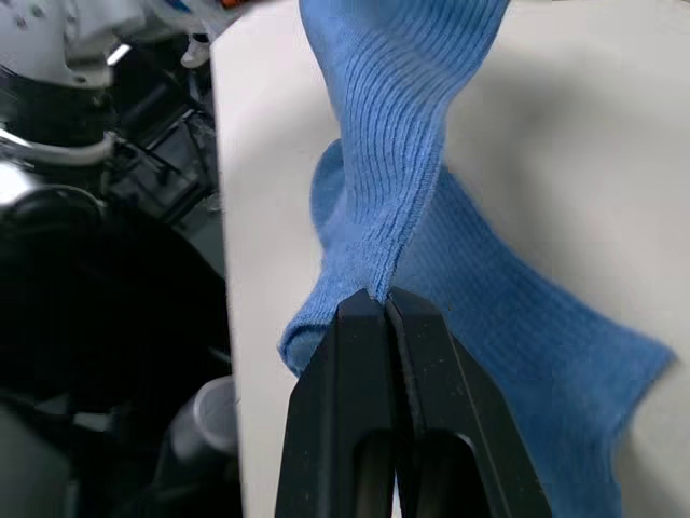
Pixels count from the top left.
- Checking: how far is point (464, 263) from point (593, 277)?
[A] 0.047 m
[B] 0.099 m
[C] 0.022 m
- A
- I'd like the distance from the camera to point (189, 434).
[A] 0.509 m
[B] 0.356 m
- B
- Less than 0.2 m from the camera: is that where point (367, 94) is?
[A] Yes
[B] No
- A
- Which is at a greater distance from the camera, point (223, 113) or point (626, 463)?
[A] point (626, 463)
[B] point (223, 113)
- B
- Report the depth value at point (464, 263).
[A] 0.170 m
[B] 0.277 m
[C] 0.449 m
[D] 0.728 m
- A
- What is the true 3D distance from point (223, 113) to point (189, 434)?
[A] 2.110 m
[B] 0.299 m
[C] 0.573 m
[D] 1.099 m
- B
- What's farther from the viewpoint: point (593, 277) or point (359, 392)?
[A] point (359, 392)
[B] point (593, 277)
- B
